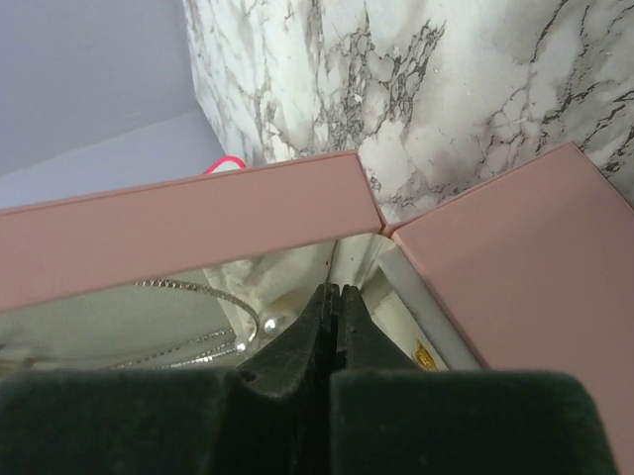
Point (210, 145) vs point (554, 29): is the first one nearer the camera?
Answer:
no
Farther one, point (368, 105) or point (129, 213)?
Answer:
point (368, 105)
Estimate depth: point (540, 347). In meters, please. Digits only.
Answer:
0.110
Is the separation between point (75, 84) and the camera under 0.4 m?
Answer:
no
